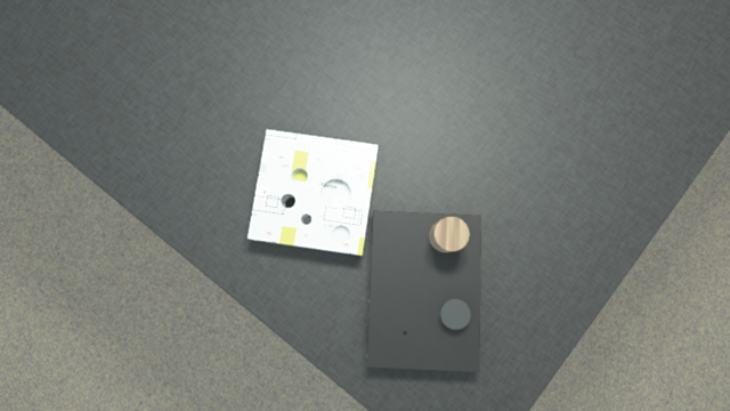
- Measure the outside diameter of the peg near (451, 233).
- Around 3.9 cm.
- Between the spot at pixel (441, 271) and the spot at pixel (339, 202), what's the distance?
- Around 15.0 cm.
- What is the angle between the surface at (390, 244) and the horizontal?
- Around 0 deg.
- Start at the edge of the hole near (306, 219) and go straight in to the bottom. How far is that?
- Around 2.5 cm.
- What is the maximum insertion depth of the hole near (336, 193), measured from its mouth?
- Around 1.0 cm.
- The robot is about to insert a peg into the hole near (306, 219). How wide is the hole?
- Around 1.4 cm.
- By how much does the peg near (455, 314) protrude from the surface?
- Around 1.3 cm.
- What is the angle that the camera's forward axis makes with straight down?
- Around 7 deg.
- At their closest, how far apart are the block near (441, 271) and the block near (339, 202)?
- Around 0.6 cm.
